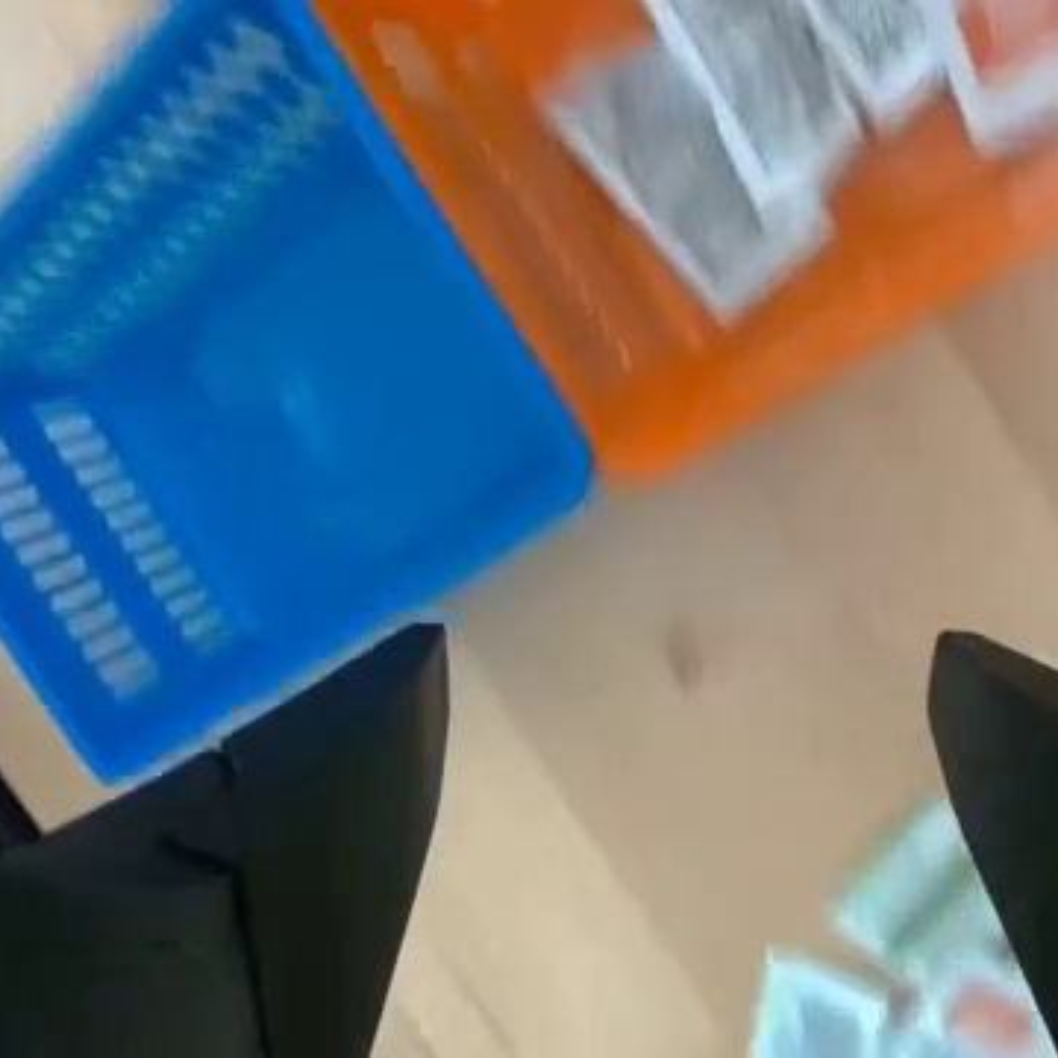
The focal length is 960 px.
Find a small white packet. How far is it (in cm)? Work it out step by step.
Position in the image: (630, 113)
Edges: (599, 66), (783, 275)
Apparent size = sqrt((783 - 599)^2 + (275 - 66)^2) = 278 px
Physical size ≈ 5.8 cm
Distance = focal length * physical size / apparent size = 960 * 5.8 / 278 = 20.0 cm
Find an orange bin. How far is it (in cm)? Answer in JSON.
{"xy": [427, 69], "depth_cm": 17.6}
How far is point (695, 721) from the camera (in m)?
0.235
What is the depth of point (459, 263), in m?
0.161
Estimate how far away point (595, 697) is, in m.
0.242
